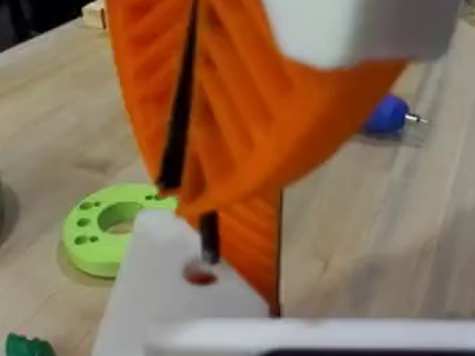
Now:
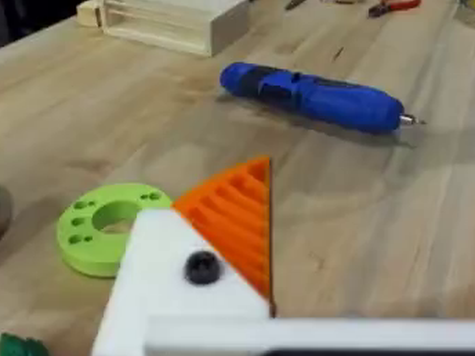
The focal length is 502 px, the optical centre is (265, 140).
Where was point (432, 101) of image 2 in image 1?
[437, 100]
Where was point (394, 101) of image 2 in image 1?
[399, 101]
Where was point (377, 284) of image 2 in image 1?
[382, 284]
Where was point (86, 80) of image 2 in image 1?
[91, 81]
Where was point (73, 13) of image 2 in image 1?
[79, 14]
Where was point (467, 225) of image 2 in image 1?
[472, 225]
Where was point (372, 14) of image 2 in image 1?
hidden
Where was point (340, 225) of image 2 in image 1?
[344, 225]
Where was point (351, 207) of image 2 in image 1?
[355, 207]
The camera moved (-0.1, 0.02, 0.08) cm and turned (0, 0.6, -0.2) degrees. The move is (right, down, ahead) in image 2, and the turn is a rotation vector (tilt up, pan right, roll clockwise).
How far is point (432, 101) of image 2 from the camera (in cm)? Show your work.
Same point in image 1: (437, 100)
Lens distortion: small
Without the rotation = (437, 100) rotated by (0, -0.6, 0.2) degrees = (431, 101)
Disparity in x = 431 − 432 = -1 px, too small to triangulate
Depth by eye ≈ 58.9 cm
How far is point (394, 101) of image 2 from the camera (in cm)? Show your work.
Same point in image 1: (399, 101)
Lens distortion: small
Without the rotation = (399, 101) rotated by (0, -0.6, 0.2) degrees = (394, 102)
Disparity in y = 102 − 101 = 1 px, too small to triangulate
Depth by eye ≈ 50.0 cm
